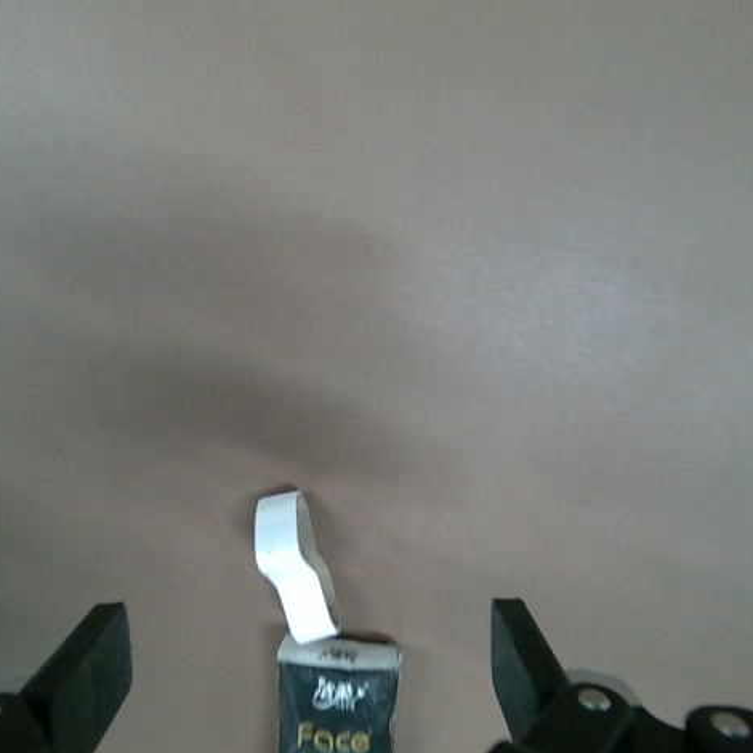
Aligning with the packet. Lateral correction? Vertical correction? Round it. Tell me briefly. -> Approximately 0 inches to the right and 3 inches down.
How deep is the packet relative to the fingertips, in the gripper's pointing direction? Round it. Tell me briefly. -> 3 inches.
Distance from the end of the fingers to the scrap, please. Round it. Tell me briefly. -> Around 3 inches, I'd say.
